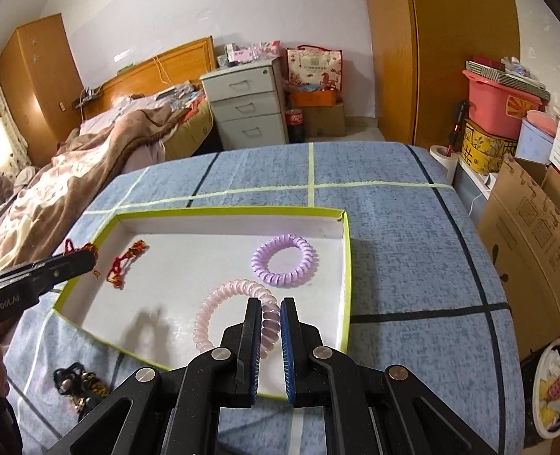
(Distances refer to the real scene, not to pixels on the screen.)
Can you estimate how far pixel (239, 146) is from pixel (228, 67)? 50.5 centimeters
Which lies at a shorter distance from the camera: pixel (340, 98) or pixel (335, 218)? pixel (335, 218)
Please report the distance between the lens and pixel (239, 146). 139.8 centimeters
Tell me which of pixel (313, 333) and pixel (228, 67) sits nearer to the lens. pixel (313, 333)
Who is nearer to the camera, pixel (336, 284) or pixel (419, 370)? pixel (419, 370)
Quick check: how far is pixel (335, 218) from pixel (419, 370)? 13.9 centimeters
